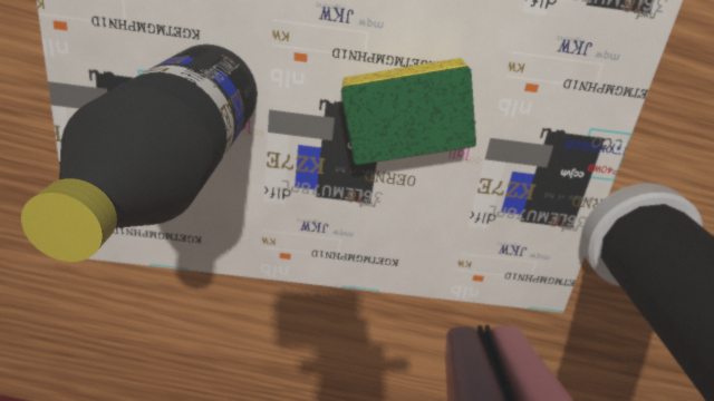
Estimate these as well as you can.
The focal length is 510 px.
> Is the sponge at (409, 110) more remote from the camera than the bottle at (142, 150)?
yes
> Pick the farther one: pixel (297, 43) or pixel (107, 316).
pixel (107, 316)
> How far is the bottle at (142, 150) located from the sponge at (409, 110) in cm?
approximately 18.8 centimeters
> What's the camera depth reading for pixel (128, 329) in cm?
approximately 48.7 centimeters
> Give me the direct distance from pixel (664, 243) to pixel (344, 148). (in cm)
approximately 24.0 centimeters
> Pixel (365, 55) — depth in cm?
approximately 37.1 centimeters
